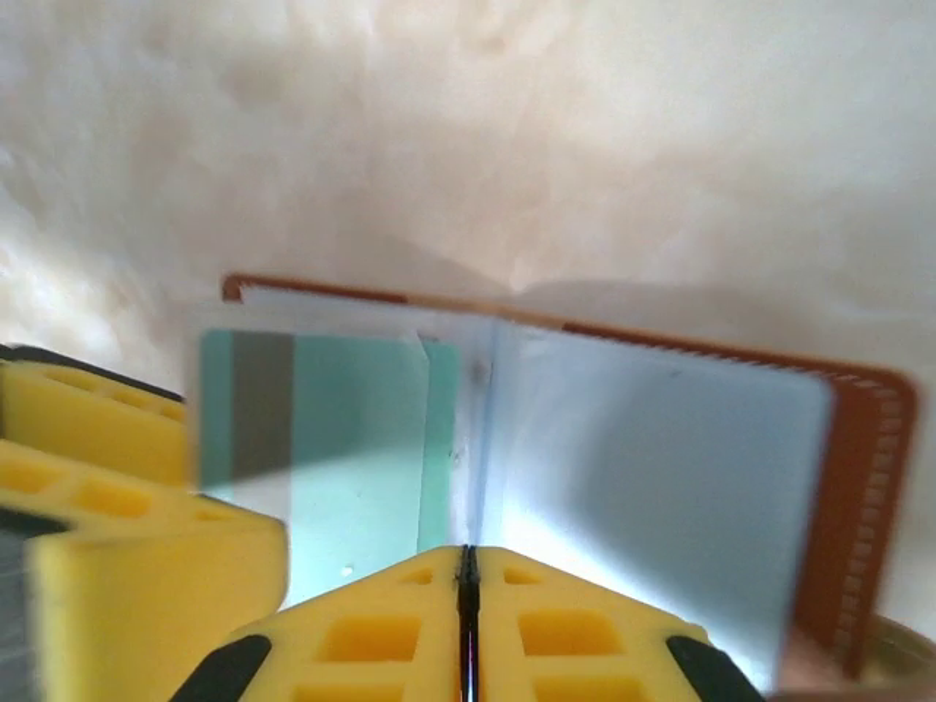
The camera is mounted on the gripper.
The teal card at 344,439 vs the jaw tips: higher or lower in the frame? Higher.
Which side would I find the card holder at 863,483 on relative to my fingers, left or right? Right.
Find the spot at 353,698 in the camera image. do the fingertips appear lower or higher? Higher.
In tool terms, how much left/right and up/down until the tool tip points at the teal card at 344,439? Left by 27 millimetres and up by 2 millimetres.
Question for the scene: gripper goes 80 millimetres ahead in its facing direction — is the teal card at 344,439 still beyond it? No.
